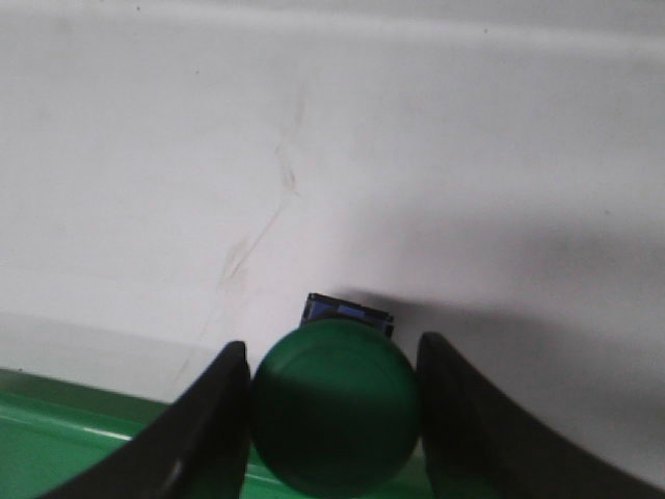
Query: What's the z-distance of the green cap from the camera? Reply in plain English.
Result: Estimated at 4.1 inches.
